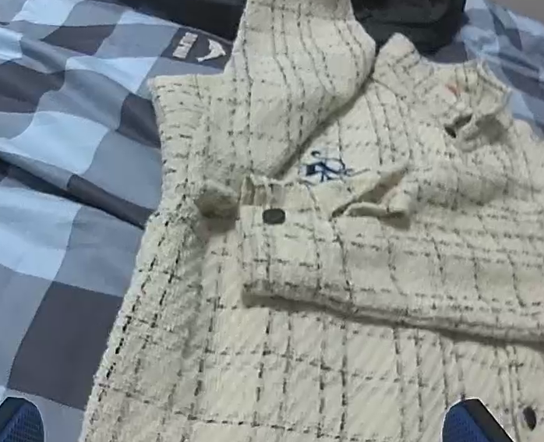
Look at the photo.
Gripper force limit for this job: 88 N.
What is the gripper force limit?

The gripper force limit is 88 N.

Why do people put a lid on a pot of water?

A lid traps heat so the water boils faster.

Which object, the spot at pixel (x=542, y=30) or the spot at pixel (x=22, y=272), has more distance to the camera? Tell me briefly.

the spot at pixel (x=542, y=30)

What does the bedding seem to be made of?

It seems to be made of woven fabric.

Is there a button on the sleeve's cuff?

Yes, there is a dark button on the cuff.

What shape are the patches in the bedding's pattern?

Squares and rectangles

